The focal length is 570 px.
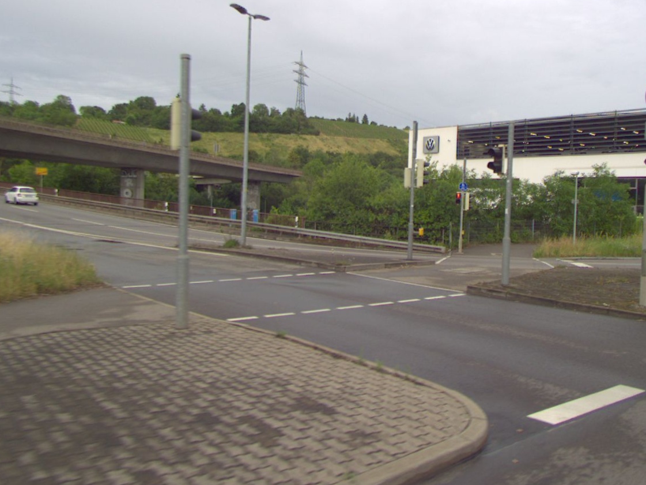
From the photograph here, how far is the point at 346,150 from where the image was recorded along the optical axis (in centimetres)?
3400

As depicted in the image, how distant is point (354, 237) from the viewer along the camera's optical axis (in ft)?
99.4

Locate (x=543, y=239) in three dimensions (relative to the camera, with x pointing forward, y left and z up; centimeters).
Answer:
(3391, -1334, 21)

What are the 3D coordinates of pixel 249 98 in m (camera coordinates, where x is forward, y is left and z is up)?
(20.67, 2.64, 5.01)

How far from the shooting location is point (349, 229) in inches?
1272

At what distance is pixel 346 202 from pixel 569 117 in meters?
43.3

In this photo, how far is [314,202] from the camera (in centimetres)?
3344

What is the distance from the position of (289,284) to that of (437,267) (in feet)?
22.2

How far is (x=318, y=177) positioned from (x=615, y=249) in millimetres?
16176

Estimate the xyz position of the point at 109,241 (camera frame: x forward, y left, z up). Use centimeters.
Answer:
(2328, 842, 7)

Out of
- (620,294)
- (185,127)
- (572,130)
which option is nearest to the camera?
(185,127)

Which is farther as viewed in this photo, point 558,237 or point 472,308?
point 558,237

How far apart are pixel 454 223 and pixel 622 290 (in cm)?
1937

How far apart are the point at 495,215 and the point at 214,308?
2713 cm

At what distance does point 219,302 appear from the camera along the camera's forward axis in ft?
32.1

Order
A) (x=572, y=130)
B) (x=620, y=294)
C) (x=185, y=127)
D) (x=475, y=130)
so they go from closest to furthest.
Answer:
1. (x=185, y=127)
2. (x=620, y=294)
3. (x=572, y=130)
4. (x=475, y=130)

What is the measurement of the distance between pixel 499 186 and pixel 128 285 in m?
27.1

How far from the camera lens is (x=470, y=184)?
111 ft

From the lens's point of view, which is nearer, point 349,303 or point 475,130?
point 349,303

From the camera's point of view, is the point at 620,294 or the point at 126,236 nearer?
the point at 620,294

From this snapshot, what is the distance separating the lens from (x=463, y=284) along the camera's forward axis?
41.6ft

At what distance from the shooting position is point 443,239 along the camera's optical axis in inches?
1188

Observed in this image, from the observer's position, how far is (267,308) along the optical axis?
361 inches
